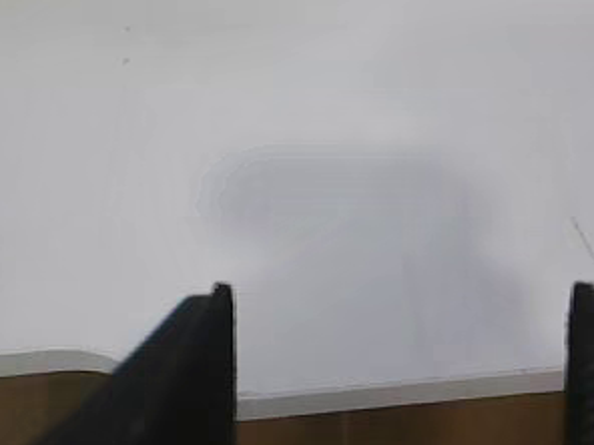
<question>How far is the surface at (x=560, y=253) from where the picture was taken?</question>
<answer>Approximately 35.9 cm</answer>
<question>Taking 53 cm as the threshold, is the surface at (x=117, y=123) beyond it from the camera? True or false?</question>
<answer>False</answer>
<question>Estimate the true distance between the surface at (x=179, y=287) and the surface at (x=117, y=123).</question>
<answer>Approximately 8.4 cm</answer>
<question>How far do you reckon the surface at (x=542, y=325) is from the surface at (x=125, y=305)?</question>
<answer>Approximately 15.0 cm</answer>
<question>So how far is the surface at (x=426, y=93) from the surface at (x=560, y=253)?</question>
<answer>Approximately 9.1 cm</answer>
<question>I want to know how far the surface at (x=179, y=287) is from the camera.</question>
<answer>Approximately 37.0 cm</answer>
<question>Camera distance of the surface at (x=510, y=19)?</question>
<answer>Approximately 42.1 cm</answer>
